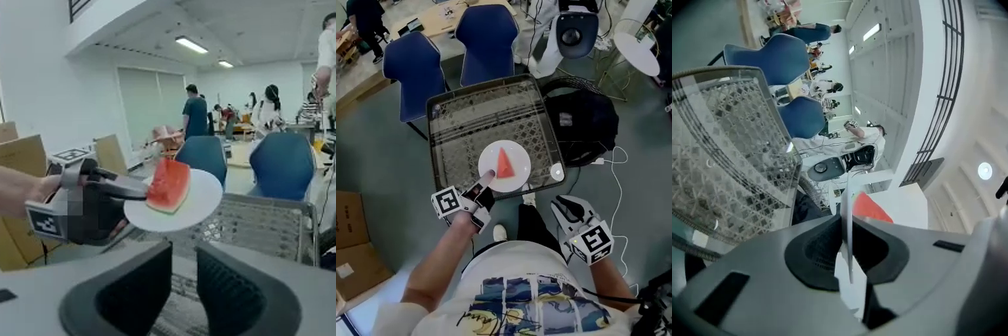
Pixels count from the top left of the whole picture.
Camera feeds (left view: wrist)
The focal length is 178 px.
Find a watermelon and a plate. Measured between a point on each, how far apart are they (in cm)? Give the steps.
Watermelon: pixel (169, 185), depth ≈ 25.0 cm
Plate: pixel (187, 206), depth ≈ 24.7 cm
Difference in the image plane ≈ 3.9 cm
Depth difference = 25.0 − 24.7 = 0.3 cm
Straight-line distance = √(difference in the image plane² + depth difference²) = √(3.9² + 0.3²) = 3.9 cm
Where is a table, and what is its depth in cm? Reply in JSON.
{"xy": [264, 221], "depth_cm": 60.5}
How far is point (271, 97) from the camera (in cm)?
224.0
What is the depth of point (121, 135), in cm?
404.7
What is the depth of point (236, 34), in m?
3.47
